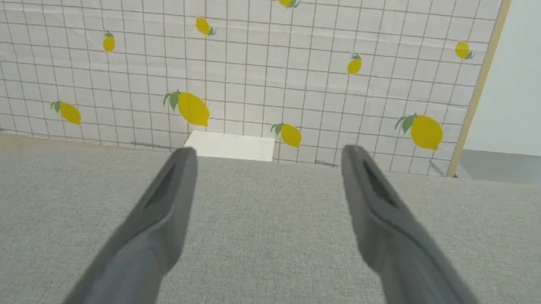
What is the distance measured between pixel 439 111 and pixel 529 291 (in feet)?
2.271

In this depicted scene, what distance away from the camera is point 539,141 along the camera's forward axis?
1.146 m

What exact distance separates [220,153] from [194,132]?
0.129m

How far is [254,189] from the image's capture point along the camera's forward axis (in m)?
0.392

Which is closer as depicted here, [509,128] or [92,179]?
[92,179]

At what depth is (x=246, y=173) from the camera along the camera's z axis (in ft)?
1.385

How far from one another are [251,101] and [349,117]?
250 millimetres

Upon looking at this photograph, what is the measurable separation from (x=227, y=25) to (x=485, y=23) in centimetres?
57.2

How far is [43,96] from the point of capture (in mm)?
961

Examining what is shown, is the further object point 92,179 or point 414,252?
point 92,179

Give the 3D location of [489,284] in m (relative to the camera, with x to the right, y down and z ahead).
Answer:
(0.168, 0.102, 0.293)

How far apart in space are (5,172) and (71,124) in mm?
655

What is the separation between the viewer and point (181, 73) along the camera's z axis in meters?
0.908

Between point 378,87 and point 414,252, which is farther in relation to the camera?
point 378,87

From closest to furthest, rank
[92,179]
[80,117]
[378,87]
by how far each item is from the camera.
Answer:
1. [92,179]
2. [378,87]
3. [80,117]

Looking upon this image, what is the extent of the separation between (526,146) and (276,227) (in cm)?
113.5

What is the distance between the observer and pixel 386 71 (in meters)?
0.877

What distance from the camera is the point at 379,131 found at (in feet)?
3.123

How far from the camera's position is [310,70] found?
34.90 inches

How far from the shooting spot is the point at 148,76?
0.915 metres

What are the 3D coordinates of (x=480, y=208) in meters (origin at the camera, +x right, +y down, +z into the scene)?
(0.214, 0.057, 0.389)

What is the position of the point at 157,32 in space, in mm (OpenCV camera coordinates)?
(-270, -288, 860)

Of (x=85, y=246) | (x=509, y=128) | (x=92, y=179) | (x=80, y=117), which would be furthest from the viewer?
(x=509, y=128)
